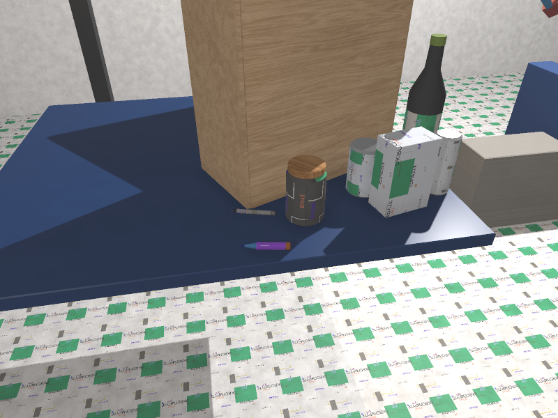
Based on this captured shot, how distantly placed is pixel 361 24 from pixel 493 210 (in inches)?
70.28

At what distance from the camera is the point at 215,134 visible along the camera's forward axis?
0.86 meters

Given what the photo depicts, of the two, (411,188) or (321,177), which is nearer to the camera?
(321,177)

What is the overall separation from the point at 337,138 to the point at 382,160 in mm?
146

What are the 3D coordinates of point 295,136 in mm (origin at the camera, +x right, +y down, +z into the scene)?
(33, -144, 825)

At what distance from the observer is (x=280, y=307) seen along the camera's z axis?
1.82 meters

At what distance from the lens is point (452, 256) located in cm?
210.3

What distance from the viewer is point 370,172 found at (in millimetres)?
841

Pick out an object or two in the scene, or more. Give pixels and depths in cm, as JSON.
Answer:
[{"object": "box", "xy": [404, 170], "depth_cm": 76.9}, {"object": "jar", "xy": [305, 190], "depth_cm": 74.4}, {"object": "marker", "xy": [268, 246], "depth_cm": 73.2}, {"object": "pen", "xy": [254, 212], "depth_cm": 82.7}]

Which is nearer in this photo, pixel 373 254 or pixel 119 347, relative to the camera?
pixel 373 254

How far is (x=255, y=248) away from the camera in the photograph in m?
0.73

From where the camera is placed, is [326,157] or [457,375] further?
[457,375]

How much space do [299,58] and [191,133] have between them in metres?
0.51

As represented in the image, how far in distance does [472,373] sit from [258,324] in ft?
2.78

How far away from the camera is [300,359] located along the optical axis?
160.6 cm

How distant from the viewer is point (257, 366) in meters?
1.58

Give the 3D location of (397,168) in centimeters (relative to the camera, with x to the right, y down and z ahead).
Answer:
(21.9, -7.5, 76.0)

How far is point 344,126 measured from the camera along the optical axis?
2.927 ft
